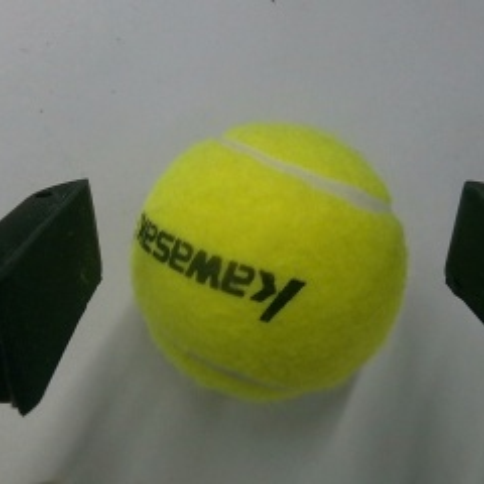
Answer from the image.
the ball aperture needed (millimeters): 59
